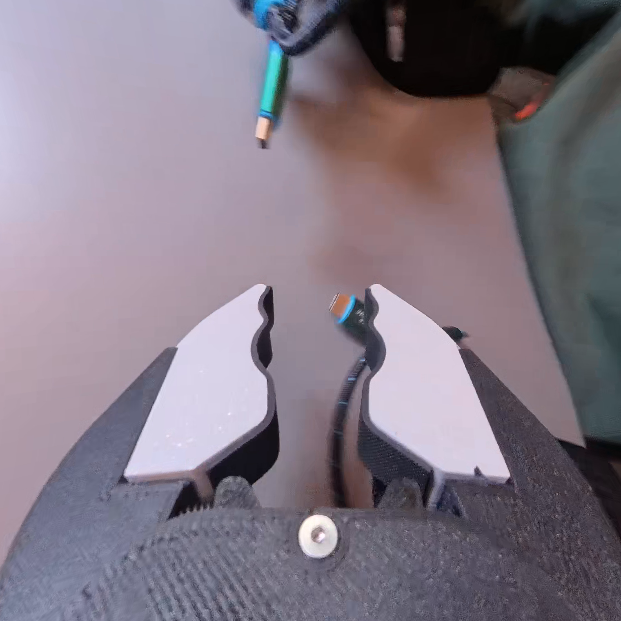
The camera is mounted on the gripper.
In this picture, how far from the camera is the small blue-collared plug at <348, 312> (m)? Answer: 0.211m
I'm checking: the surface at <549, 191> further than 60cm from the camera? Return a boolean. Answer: false
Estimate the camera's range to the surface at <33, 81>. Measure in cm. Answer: 17.1cm
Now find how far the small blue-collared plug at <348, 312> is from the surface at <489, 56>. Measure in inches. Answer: 12.9in
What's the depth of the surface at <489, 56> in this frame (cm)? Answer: 33.1cm
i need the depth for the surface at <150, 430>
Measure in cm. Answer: 7.1cm
